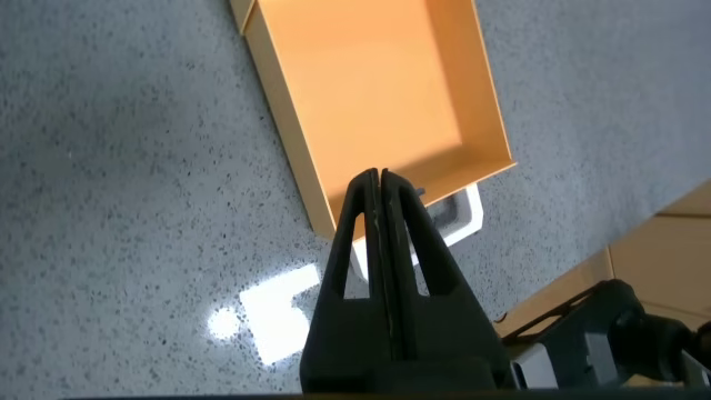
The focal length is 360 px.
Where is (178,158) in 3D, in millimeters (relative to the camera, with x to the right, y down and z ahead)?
(-131, -31, 274)

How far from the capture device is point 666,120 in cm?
57.5

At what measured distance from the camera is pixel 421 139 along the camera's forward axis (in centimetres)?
36.8

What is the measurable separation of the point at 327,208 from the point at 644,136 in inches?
22.07

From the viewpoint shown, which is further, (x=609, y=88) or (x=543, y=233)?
(x=609, y=88)

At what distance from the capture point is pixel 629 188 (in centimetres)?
53.1

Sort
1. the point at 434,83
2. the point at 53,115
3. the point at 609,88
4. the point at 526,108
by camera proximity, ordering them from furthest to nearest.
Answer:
the point at 609,88, the point at 526,108, the point at 434,83, the point at 53,115

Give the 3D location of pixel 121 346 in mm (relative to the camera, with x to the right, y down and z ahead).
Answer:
(-166, 108, 259)

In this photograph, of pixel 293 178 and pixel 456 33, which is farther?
pixel 456 33

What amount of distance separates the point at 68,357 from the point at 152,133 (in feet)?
0.546

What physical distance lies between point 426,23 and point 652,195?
48.0 cm

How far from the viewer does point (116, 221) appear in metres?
0.257

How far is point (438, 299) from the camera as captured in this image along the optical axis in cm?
7.9

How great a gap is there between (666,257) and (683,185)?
50.66 inches

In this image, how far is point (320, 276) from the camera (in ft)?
1.066

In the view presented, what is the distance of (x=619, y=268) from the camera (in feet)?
5.615

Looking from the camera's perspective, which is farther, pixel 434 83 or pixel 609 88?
pixel 609 88

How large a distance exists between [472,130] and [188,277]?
0.298 meters

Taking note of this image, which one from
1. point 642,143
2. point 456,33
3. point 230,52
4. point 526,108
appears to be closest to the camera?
point 230,52

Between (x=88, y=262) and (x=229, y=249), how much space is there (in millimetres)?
96

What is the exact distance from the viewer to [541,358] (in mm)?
482

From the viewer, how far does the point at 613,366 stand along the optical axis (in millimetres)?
525

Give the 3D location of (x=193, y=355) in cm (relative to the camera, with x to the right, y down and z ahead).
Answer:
(-12.2, 12.3, 28.0)
